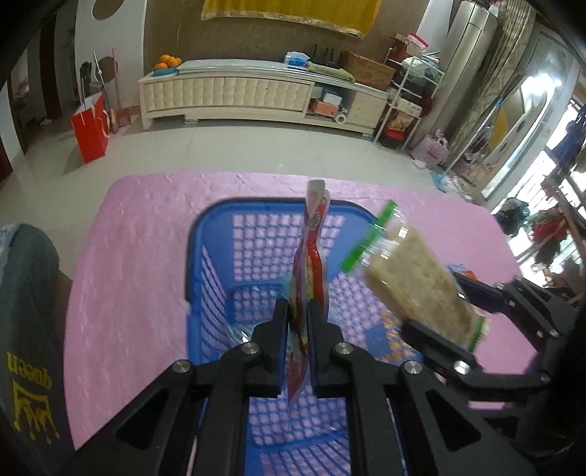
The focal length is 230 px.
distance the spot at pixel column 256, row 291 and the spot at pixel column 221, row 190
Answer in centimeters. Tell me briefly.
That's roughly 19.6 cm.

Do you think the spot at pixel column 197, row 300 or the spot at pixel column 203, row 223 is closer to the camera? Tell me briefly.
That's the spot at pixel column 197, row 300.

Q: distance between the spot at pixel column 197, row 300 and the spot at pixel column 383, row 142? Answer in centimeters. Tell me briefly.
Best guess: 184.2 cm.

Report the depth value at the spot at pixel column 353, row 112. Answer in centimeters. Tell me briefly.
The spot at pixel column 353, row 112 sits about 139.5 cm away.

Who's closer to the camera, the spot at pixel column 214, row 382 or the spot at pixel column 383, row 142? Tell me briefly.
The nearer one is the spot at pixel column 214, row 382.

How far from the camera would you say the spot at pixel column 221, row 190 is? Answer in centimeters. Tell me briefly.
Approximately 36.9 cm.

